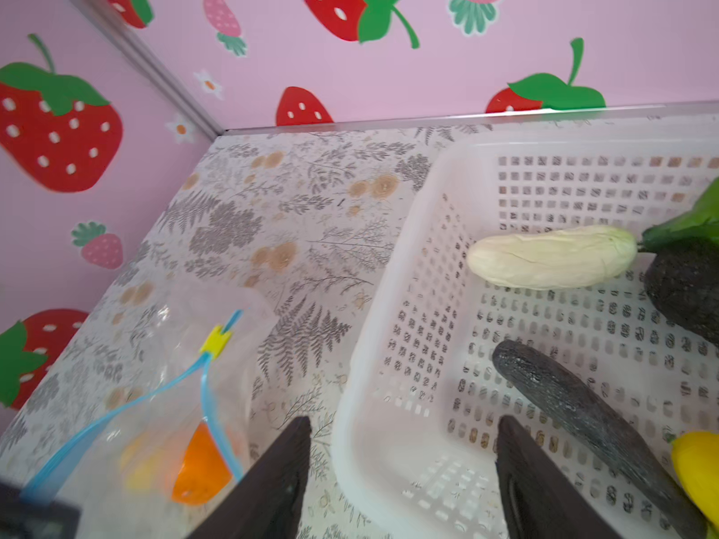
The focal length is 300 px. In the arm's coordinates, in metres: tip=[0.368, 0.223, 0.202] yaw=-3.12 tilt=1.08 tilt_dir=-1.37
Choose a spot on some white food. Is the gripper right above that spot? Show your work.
White food: pixel (551, 256)
Where the gripper would land: (479, 458)
Error right in the picture ≈ 0.086 m
Error up in the picture ≈ 0.130 m
Picture right, in the arm's axes = (cos(yaw), sin(yaw)) = (cos(-3.12), sin(-3.12)) = (-1.000, -0.022)
Picture up, in the arm's axes = (-sin(yaw), cos(yaw)) = (0.022, -1.000)
Move = error right * picture right + error up * picture up = 0.086 * (-1.000, -0.022) + 0.130 * (0.022, -1.000) = (-0.083, -0.132) m
Target = tip + move = (0.368, 0.223) + (-0.083, -0.132) = (0.285, 0.091) m
Distance to move = sqrt((-0.083)^2 + (-0.132)^2) = 0.156 m
Lined up (within 0.02 m)? 0.156 >= 0.02, so no
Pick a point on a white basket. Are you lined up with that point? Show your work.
White basket: pixel (397, 280)
Where the gripper would land: (479, 458)
Error right in the picture ≈ -0.030 m
Error up in the picture ≈ 0.102 m
Picture right, in the arm's axes = (cos(yaw), sin(yaw)) = (cos(-3.12), sin(-3.12)) = (-1.000, -0.022)
Picture up, in the arm's axes = (-sin(yaw), cos(yaw)) = (0.022, -1.000)
Move = error right * picture right + error up * picture up = -0.030 * (-1.000, -0.022) + 0.102 * (0.022, -1.000) = (0.032, -0.101) m
Target = tip + move = (0.368, 0.223) + (0.032, -0.101) = (0.400, 0.122) m
Distance to move = sqrt(0.032^2 + (-0.101)^2) = 0.106 m
Lined up (within 0.02 m)? 0.106 >= 0.02, so no
